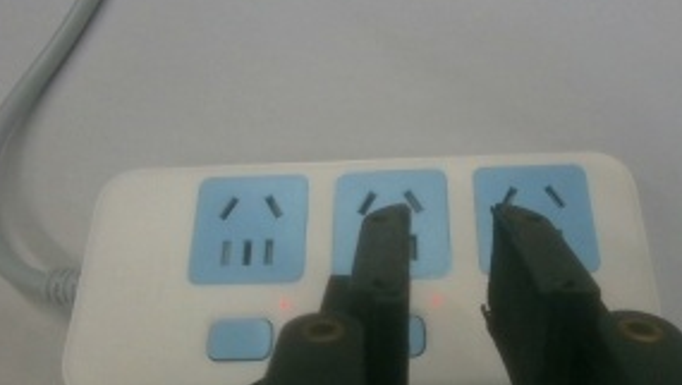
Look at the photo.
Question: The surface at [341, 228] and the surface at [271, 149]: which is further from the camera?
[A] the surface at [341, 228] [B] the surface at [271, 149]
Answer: [B]

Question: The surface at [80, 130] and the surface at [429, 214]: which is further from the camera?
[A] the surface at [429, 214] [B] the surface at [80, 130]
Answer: [B]

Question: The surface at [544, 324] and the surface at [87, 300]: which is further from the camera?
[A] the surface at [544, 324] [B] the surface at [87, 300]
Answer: [B]

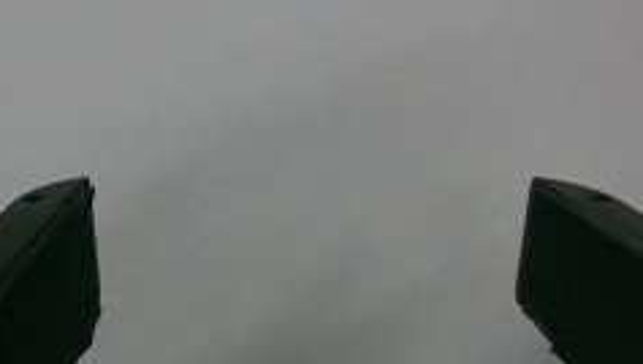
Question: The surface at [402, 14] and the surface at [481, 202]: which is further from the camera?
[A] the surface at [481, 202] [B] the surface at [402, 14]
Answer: [B]

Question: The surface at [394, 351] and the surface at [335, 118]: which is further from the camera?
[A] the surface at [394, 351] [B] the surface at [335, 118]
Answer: [B]

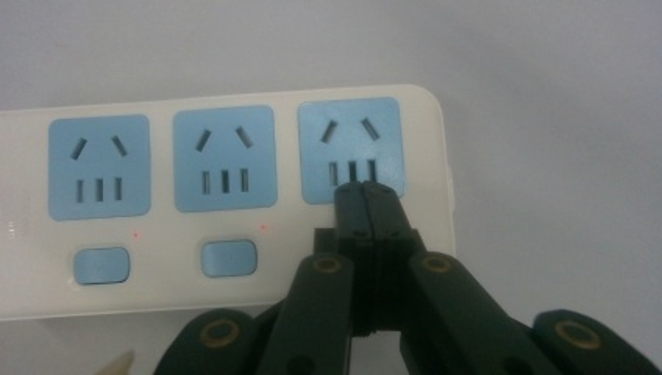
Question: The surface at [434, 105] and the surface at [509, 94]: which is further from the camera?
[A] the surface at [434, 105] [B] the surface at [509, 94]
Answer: [B]

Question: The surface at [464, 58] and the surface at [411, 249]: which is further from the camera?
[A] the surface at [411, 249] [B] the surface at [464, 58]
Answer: [B]

